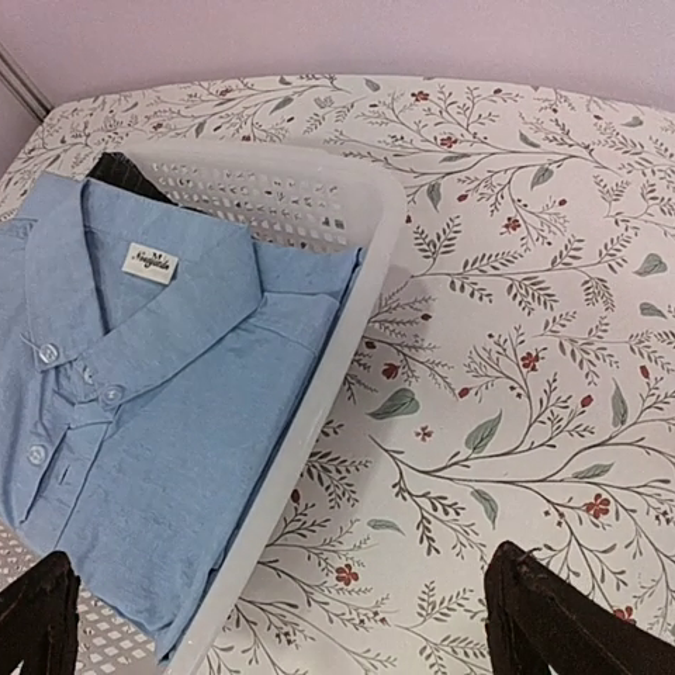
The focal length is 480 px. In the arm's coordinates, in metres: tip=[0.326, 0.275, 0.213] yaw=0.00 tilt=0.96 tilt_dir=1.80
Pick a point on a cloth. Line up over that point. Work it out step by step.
Cloth: at (111, 407)
Where the gripper would land: (387, 567)
Error right in the picture ≈ -0.138 m
Error up in the picture ≈ 0.093 m
Picture right, in the arm's axes = (cos(yaw), sin(yaw)) = (cos(0.00), sin(0.00)) = (1.000, 0.000)
Picture up, in the arm's axes = (-sin(yaw), cos(yaw)) = (0.000, 1.000)
Move = error right × picture right + error up × picture up = -0.138 × (1.000, 0.000) + 0.093 × (0.000, 1.000) = (-0.138, 0.093) m
Target = tip + move = (0.326, 0.275) + (-0.138, 0.093) = (0.188, 0.368) m
Length of the move = √((-0.138)² + 0.093²) = 0.166 m
Lined up before moving (within 0.02 m)? 0.166 ≥ 0.02, so no
